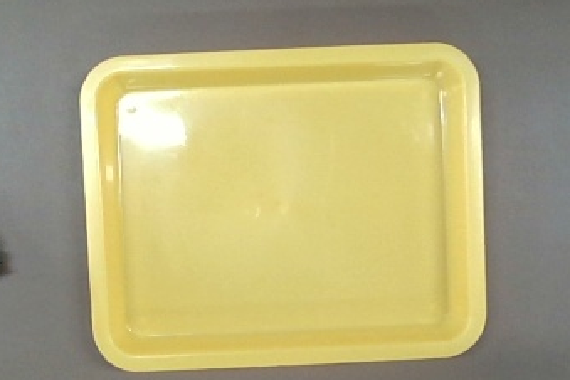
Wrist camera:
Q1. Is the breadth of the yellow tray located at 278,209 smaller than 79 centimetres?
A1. yes

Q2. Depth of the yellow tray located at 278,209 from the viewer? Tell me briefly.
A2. Estimated at 57.5 centimetres.

